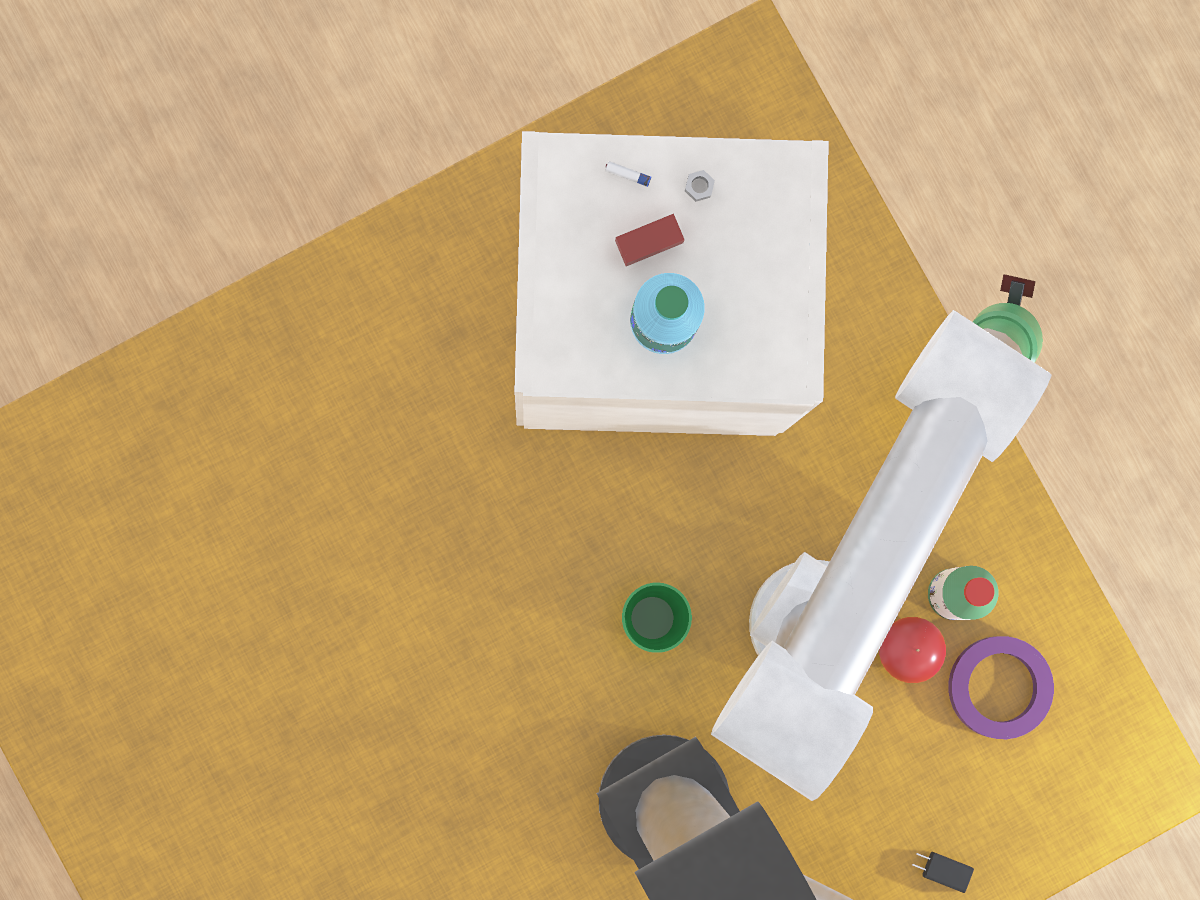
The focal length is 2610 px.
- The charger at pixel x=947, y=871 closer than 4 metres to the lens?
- Yes
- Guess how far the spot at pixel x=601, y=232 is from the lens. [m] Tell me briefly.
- Looking through the camera, the spot at pixel x=601, y=232 is about 2.50 metres away.
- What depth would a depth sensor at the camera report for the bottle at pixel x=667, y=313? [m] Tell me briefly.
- From the lens, the bottle at pixel x=667, y=313 is about 2.36 metres away.
